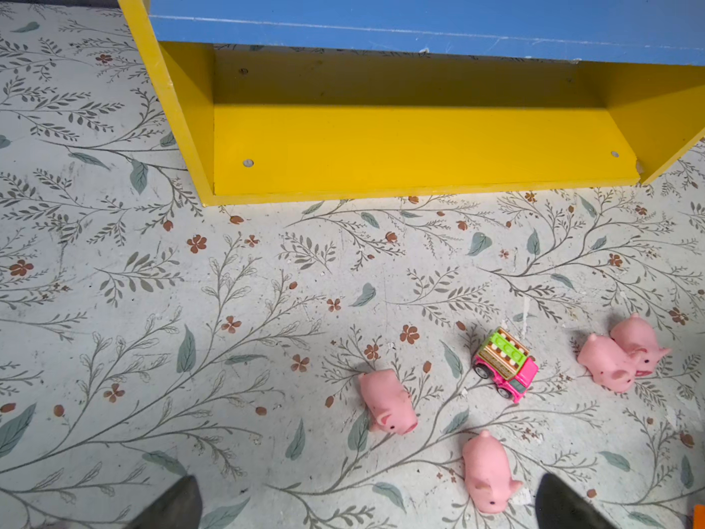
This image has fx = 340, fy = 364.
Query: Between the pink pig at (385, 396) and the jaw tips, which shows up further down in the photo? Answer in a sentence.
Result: In the photo, the jaw tips appear further down.
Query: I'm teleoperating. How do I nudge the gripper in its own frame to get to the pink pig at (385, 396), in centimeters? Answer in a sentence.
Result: The gripper should go 1.4 centimetres to the right, 7.2 centimetres down and 12.0 centimetres forward.
